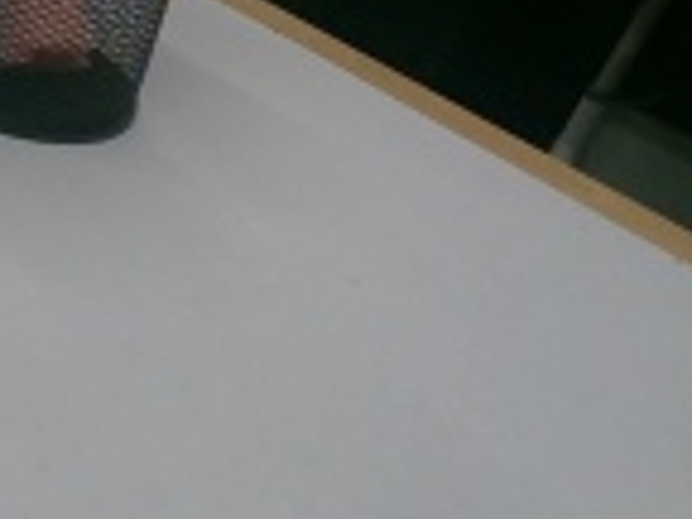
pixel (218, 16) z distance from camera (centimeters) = 48.6
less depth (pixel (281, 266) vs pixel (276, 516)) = pixel (276, 516)
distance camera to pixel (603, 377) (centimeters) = 33.8
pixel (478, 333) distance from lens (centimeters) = 32.9
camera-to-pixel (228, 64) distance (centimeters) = 43.9
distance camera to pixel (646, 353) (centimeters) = 36.4
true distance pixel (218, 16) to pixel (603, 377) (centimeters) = 25.1
